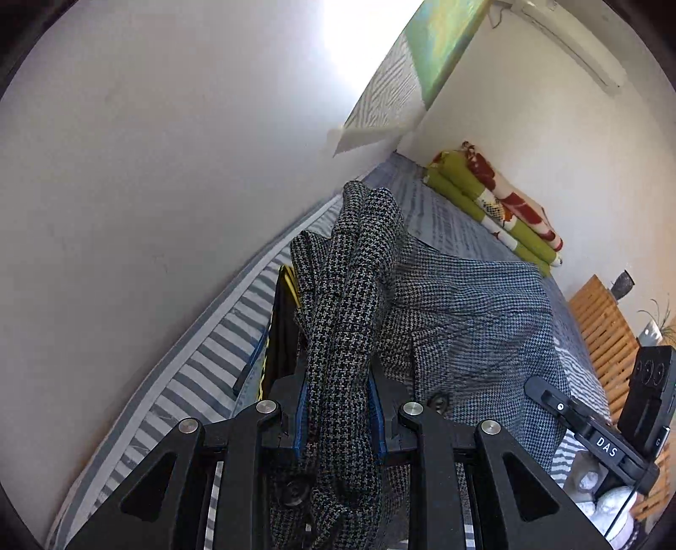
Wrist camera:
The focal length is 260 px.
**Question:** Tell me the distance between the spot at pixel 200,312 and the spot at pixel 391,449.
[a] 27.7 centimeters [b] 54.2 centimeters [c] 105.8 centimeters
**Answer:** [a]

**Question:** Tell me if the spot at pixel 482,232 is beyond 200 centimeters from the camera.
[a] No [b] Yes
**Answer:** [a]

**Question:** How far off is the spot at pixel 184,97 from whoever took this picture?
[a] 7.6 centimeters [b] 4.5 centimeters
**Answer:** [a]

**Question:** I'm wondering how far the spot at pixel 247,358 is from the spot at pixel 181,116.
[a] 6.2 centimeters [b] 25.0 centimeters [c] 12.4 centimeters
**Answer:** [b]

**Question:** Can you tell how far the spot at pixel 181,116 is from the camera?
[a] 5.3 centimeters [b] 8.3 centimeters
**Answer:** [b]

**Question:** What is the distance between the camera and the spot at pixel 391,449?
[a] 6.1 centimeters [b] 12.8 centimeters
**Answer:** [a]

